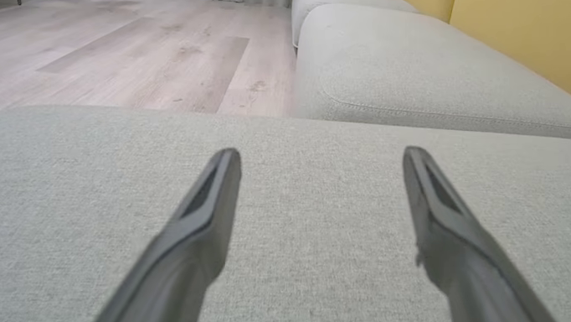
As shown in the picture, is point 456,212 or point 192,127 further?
point 192,127

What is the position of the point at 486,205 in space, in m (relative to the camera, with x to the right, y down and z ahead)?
(0.158, 0.035, 0.313)

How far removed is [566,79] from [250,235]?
36.54 inches

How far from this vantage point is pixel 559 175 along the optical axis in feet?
1.21

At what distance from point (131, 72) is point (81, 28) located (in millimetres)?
809

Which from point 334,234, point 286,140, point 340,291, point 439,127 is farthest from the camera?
point 439,127

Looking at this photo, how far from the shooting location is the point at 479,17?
132.2cm

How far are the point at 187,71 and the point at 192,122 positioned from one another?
4.546 ft

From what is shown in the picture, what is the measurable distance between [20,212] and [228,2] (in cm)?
356.5

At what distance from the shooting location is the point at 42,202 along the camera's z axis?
0.29 meters

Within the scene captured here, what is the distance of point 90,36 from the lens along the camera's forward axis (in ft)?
6.78

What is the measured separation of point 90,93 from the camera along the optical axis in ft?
4.68

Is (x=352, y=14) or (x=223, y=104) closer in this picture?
(x=352, y=14)

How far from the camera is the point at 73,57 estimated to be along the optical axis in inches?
69.01

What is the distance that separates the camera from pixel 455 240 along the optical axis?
0.07 m

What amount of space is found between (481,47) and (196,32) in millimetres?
1740

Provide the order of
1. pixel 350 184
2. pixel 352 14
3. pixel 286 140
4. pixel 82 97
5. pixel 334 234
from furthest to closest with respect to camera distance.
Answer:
1. pixel 82 97
2. pixel 352 14
3. pixel 286 140
4. pixel 350 184
5. pixel 334 234

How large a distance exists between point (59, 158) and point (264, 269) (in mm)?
209

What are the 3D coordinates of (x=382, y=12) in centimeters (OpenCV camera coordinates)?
(31.5, -48.5, 128.7)

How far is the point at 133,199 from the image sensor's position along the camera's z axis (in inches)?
11.73

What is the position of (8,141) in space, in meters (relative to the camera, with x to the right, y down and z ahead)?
(-0.246, -0.018, 0.379)

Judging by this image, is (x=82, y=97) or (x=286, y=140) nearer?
(x=286, y=140)

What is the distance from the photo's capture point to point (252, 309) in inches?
8.80
